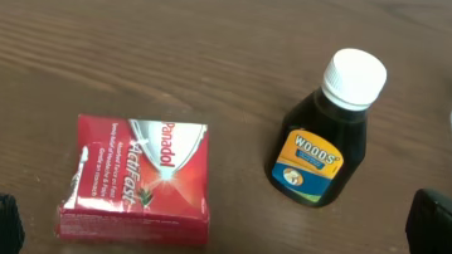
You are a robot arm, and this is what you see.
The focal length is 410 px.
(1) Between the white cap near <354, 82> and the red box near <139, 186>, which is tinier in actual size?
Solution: The white cap.
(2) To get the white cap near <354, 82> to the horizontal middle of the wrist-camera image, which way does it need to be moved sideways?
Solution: Left.
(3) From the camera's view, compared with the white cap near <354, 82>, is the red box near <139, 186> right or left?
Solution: Left.
